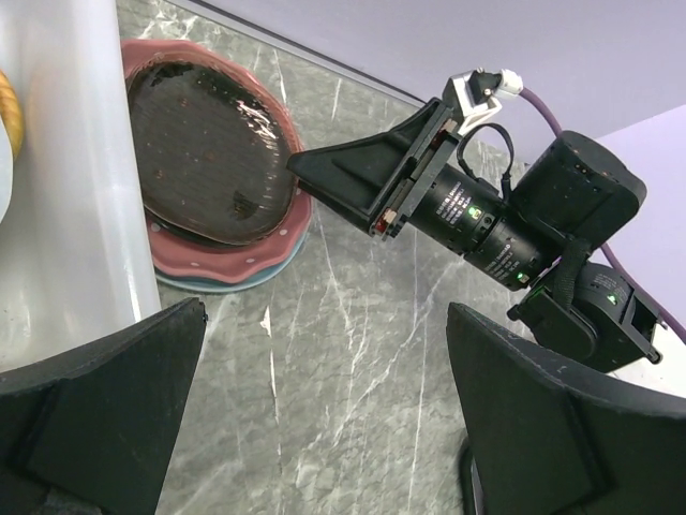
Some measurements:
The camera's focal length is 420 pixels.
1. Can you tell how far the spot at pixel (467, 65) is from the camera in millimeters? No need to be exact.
540
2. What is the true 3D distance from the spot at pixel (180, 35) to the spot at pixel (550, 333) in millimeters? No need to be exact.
392
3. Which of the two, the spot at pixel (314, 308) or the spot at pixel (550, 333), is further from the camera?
spot at pixel (314, 308)
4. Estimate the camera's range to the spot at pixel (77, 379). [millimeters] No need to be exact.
79
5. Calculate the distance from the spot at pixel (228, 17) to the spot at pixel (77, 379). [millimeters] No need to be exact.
431
